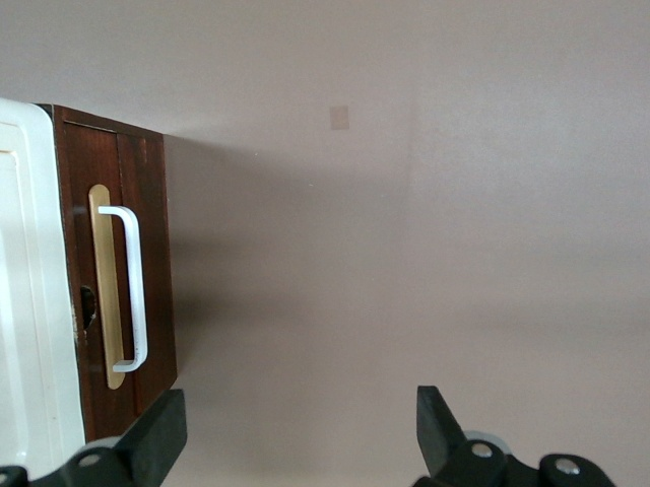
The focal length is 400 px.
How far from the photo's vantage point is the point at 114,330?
395 mm

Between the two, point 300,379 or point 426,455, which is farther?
point 300,379

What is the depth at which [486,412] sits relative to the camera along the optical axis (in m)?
0.582

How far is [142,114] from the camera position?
502mm

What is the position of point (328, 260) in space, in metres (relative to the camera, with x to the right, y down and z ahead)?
(0.001, 0.015, 0.538)

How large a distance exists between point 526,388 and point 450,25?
19.97 inches

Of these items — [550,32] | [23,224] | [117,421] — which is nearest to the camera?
[23,224]

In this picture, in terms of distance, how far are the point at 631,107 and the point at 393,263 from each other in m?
0.358

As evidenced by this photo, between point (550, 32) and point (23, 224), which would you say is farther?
point (550, 32)

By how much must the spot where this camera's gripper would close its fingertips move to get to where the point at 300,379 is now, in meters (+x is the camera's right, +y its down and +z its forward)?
(-0.028, 0.139, 0.410)

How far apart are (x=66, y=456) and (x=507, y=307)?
0.529 metres

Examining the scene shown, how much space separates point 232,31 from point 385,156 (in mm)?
245

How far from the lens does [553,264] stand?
0.538m

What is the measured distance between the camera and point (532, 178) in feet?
1.689

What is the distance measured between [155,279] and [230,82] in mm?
265

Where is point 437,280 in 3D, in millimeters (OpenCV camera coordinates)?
(151, 44, 543)

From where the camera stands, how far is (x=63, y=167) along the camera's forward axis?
0.326m

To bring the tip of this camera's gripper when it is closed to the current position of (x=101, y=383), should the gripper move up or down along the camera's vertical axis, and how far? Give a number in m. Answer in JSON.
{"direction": "down", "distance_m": 0.078}

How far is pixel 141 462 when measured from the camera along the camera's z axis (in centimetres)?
11.2

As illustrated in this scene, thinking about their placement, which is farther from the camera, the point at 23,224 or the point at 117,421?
the point at 117,421

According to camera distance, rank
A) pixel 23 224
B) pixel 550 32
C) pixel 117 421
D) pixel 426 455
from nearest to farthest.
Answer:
pixel 426 455, pixel 23 224, pixel 117 421, pixel 550 32

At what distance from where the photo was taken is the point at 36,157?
0.300 metres

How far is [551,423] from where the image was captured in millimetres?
585

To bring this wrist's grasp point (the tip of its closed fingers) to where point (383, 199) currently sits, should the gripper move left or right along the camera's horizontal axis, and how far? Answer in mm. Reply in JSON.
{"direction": "right", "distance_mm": 85}

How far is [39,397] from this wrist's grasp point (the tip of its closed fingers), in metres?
0.262

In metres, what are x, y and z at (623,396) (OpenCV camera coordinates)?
(0.433, 0.216, 0.575)

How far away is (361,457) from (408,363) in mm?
169
